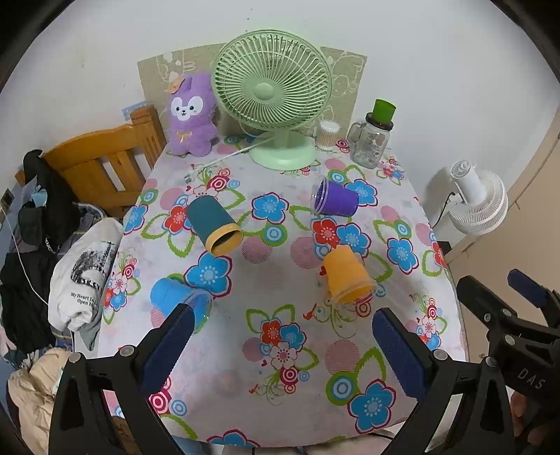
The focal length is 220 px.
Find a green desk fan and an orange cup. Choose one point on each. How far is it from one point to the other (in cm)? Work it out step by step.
Green desk fan: at (273, 95), depth ≈ 29.6 cm
Orange cup: at (347, 277), depth ≈ 29.8 cm
Gap across the image ≈ 31.4 cm
Depth gap = 29.8 - 29.6 = 0.2 cm
Distance = sqrt(gap across the image^2 + depth gap^2) = sqrt(31.4^2 + 0.2^2) = 31.4 cm
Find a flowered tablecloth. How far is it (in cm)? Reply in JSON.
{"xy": [280, 368], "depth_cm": 28.1}
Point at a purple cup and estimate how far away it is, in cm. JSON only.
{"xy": [336, 201], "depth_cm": 38.5}
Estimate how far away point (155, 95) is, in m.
0.418
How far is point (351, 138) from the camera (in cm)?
52.9
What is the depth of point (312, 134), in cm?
58.1
